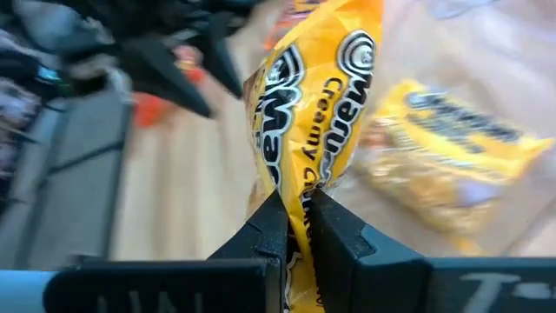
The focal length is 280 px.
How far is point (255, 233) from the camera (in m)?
0.069
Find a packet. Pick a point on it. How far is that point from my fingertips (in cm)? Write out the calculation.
Where the fingertips would meet: at (302, 202), depth ~ 10.9 cm
Packet: at (307, 86), depth ~ 9.7 cm
Forward = object depth - fingertip depth = 9.7 - 10.9 = -1.2 cm
Right of the fingertips ~ 0.1 cm
Down from the fingertips ~ -4.2 cm
Straight-line distance = sqrt(forward**2 + right**2 + down**2) = sqrt((-1.2)**2 + 0.1**2 + (-4.2)**2) = 4.4 cm
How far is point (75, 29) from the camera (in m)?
0.200
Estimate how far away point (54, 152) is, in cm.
214.7
